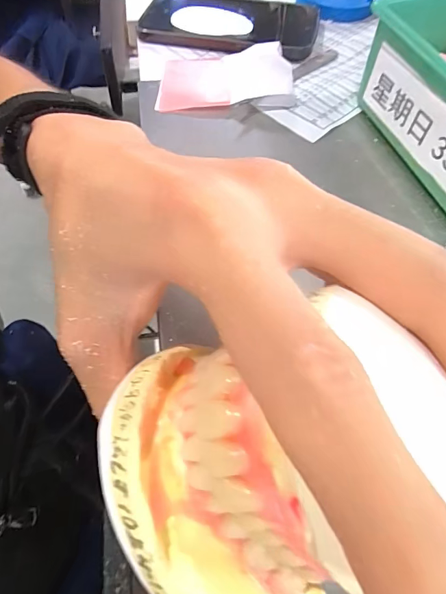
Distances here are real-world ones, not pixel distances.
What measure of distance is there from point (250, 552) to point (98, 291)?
7.2cm

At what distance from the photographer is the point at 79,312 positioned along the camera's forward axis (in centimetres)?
11.2

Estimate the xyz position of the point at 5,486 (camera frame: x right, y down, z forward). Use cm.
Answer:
(-17.8, 14.8, 31.0)

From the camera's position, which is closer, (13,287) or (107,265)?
(107,265)

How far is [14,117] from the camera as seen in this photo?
14.5 cm

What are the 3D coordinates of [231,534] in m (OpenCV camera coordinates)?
(0.000, 0.050, 0.092)

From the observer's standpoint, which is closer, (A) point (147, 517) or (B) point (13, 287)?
(A) point (147, 517)

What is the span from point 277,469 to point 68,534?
39.3 centimetres

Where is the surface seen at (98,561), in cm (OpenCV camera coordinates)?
(-12.5, 24.7, 39.3)

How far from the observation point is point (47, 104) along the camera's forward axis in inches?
5.82

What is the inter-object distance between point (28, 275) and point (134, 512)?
1320mm

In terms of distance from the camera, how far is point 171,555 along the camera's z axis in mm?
94

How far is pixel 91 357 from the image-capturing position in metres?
0.113

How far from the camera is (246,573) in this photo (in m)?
0.095

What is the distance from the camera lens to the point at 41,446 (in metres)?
0.335

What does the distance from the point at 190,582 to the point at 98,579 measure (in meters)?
0.371

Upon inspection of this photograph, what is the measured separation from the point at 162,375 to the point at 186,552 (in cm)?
3.9

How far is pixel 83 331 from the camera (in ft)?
0.369

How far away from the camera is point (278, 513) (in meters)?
0.082

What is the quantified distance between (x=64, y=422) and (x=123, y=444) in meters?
0.296
